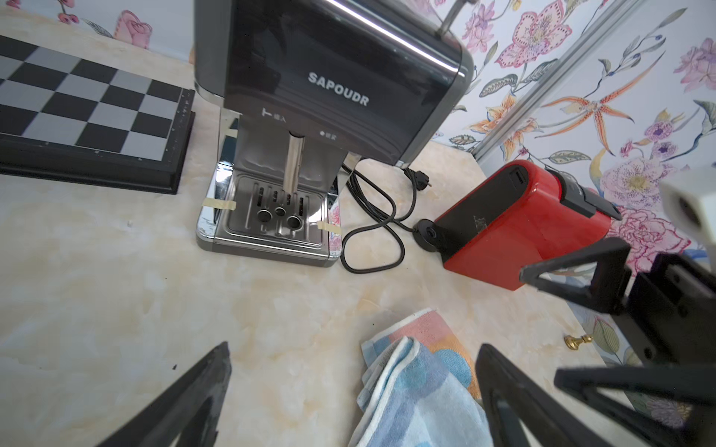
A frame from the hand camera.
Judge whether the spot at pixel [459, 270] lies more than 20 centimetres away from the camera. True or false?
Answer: true
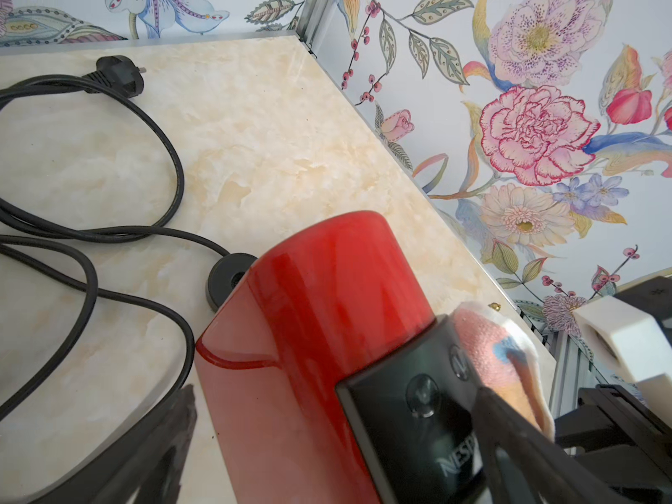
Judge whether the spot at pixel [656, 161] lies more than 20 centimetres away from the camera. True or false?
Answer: true
